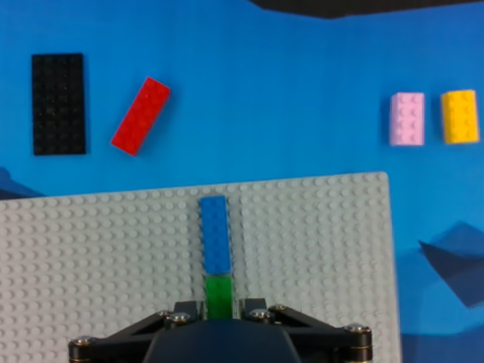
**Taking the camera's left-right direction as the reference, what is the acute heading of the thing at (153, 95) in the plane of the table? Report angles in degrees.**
Approx. 61 degrees.

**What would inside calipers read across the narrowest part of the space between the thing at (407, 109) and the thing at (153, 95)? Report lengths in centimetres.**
Approx. 13.9 cm.

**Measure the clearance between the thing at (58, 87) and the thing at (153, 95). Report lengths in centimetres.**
Approx. 1.9 cm.

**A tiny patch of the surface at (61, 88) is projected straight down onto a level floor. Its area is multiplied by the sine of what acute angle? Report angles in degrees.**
Approx. 90 degrees.

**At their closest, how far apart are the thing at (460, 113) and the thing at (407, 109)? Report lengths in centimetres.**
Approx. 1.4 cm.

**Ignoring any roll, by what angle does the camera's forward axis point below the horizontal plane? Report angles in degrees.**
Approx. 87 degrees.

